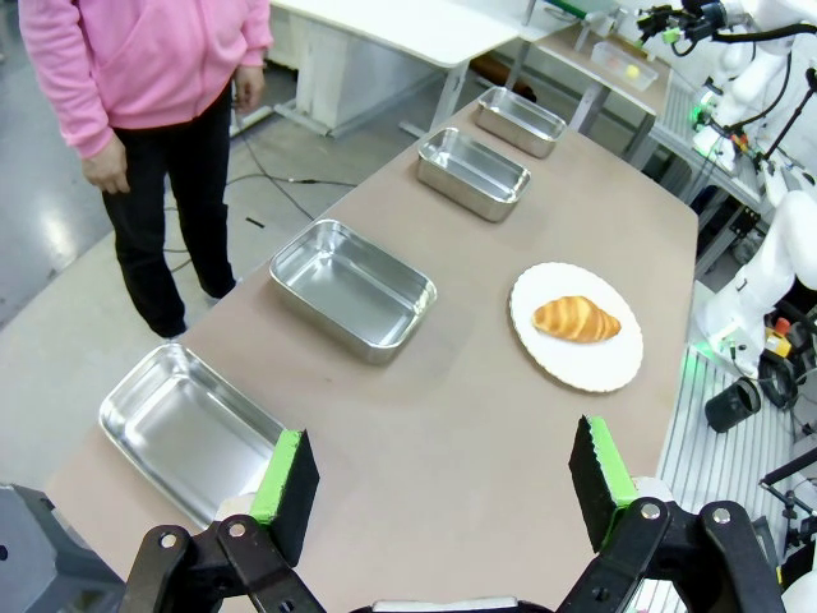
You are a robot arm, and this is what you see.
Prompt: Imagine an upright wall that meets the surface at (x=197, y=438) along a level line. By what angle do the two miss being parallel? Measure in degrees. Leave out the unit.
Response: 89

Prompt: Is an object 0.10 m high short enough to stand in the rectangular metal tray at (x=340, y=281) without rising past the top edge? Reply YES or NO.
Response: NO.

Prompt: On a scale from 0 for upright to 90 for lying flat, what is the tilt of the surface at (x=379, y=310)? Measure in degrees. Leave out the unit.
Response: 89

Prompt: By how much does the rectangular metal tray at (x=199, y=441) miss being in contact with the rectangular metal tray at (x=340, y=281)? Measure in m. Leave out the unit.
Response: 0.12

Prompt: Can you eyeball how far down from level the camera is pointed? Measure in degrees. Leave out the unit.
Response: 52

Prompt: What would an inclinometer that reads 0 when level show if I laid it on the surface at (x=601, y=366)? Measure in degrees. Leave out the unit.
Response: 6

